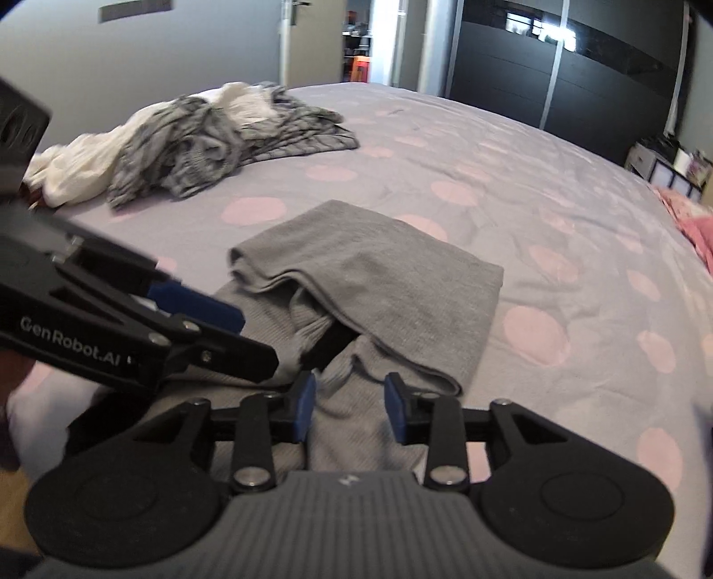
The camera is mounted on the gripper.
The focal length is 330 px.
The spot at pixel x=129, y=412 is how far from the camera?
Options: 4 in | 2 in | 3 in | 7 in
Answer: 7 in
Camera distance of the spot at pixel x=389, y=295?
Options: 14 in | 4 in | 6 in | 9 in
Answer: 9 in
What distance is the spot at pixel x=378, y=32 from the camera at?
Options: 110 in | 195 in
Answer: 110 in
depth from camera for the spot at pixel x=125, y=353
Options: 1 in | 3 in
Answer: 3 in
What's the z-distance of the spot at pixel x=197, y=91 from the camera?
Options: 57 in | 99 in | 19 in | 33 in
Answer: 57 in
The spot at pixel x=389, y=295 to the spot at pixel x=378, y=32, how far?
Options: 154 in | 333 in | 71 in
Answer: 154 in
